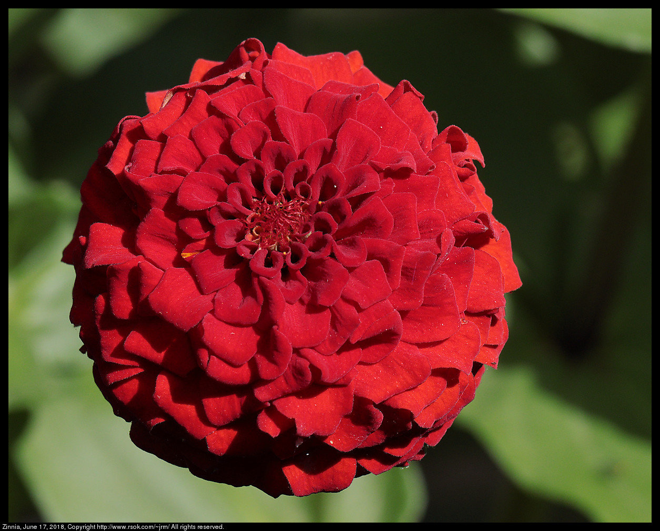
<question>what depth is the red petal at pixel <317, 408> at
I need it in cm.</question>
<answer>Estimated at 17.1 cm.</answer>
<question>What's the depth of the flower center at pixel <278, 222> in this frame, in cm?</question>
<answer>Depth: 18.1 cm.</answer>
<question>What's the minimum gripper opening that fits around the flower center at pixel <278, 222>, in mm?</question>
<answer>Just about 12 mm.</answer>
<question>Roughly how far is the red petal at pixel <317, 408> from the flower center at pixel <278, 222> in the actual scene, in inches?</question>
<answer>Somewhere around 1.4 in.</answer>
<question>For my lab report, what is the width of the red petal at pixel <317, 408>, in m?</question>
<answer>Roughly 0.013 m.</answer>
